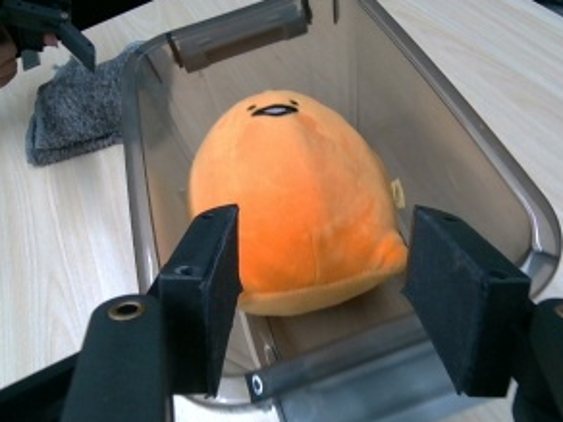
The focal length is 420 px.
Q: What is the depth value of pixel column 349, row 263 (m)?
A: About 0.21 meters from the camera.
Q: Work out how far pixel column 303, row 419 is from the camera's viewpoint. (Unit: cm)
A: Close to 16 centimeters.
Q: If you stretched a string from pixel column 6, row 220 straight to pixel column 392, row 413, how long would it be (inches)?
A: approx 15 inches
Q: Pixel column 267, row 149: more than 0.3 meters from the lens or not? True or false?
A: false
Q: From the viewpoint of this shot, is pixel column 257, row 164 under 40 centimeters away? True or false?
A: true
